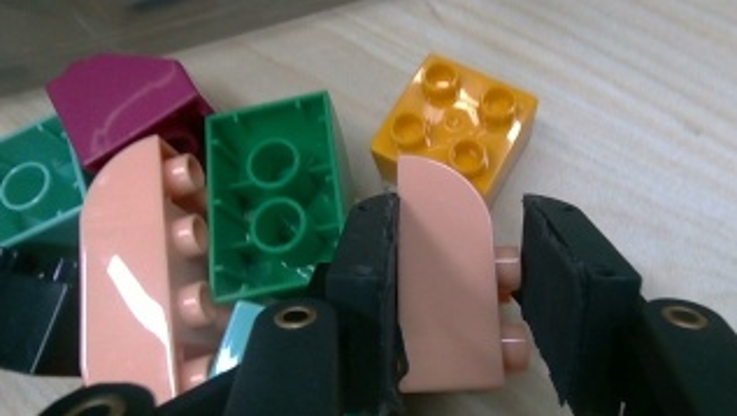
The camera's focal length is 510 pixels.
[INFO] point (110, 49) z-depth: 16.8 centimetres
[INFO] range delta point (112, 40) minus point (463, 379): 8.6 centimetres
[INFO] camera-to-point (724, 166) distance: 12.5 centimetres
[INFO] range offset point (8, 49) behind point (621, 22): 3.5 centimetres
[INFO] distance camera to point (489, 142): 12.1 centimetres
